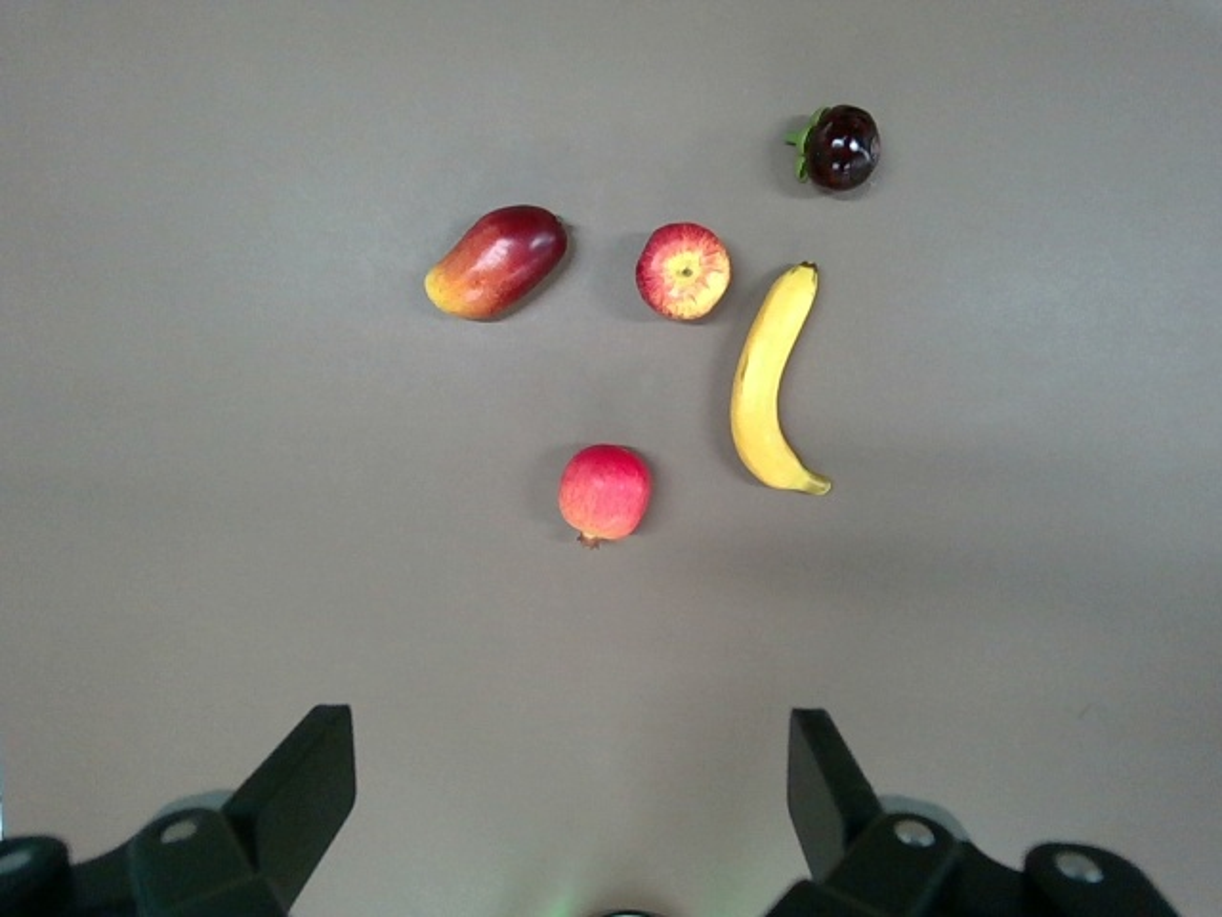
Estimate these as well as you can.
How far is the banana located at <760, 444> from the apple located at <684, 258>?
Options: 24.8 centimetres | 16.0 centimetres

16.0 centimetres

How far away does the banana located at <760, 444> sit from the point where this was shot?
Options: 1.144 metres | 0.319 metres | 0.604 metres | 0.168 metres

0.604 metres

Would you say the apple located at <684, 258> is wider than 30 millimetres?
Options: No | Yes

Yes

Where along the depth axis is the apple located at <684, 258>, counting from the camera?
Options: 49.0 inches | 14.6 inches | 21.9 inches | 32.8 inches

21.9 inches

